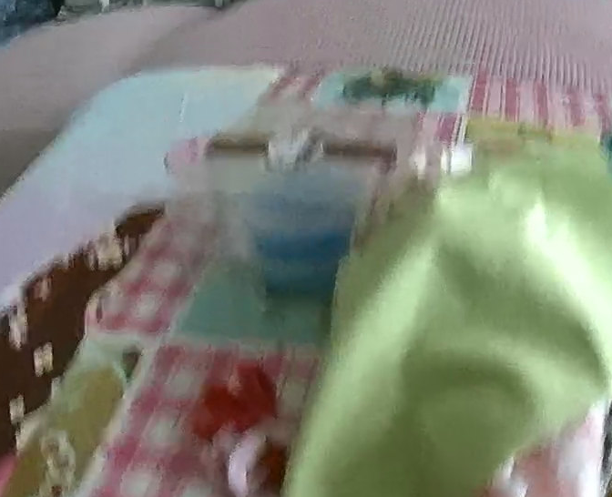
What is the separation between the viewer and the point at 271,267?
0.265 m

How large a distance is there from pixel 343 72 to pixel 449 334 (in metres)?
0.377

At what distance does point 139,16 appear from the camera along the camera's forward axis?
2.874 feet

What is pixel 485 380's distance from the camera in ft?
0.527

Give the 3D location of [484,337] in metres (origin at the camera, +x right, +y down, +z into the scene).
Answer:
(0.056, 0.027, 0.168)

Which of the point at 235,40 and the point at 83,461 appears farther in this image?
the point at 235,40

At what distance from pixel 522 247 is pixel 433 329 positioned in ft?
0.129

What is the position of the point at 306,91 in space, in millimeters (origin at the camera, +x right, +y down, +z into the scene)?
(-5, -135, 470)

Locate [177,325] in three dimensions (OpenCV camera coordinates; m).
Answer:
(-0.065, 0.035, 0.273)

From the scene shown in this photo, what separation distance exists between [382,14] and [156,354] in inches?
21.80

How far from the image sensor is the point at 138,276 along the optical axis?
0.309m

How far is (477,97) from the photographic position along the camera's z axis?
1.428 feet

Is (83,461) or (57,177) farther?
(57,177)

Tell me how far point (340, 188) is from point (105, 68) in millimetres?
614

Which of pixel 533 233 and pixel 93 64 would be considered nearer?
pixel 533 233

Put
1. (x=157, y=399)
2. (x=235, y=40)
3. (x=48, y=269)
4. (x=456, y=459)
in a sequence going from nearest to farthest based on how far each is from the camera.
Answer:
1. (x=456, y=459)
2. (x=157, y=399)
3. (x=48, y=269)
4. (x=235, y=40)

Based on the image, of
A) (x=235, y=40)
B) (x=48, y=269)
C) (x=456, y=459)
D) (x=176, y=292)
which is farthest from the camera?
(x=235, y=40)

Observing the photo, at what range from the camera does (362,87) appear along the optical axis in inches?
18.32

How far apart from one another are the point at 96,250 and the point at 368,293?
0.216 metres

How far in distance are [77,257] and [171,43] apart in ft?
1.590

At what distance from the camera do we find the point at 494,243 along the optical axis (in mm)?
165

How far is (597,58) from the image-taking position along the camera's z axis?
1.738ft

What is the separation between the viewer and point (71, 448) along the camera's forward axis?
0.739ft
